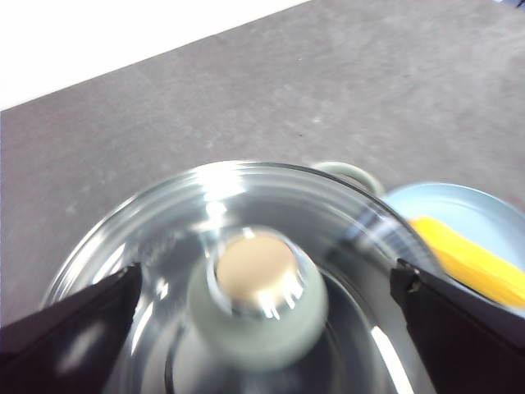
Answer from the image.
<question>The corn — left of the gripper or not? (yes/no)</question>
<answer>no</answer>
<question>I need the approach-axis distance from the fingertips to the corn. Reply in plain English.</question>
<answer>The fingertips would draw even with the corn after a forward move of 20.0 cm.</answer>
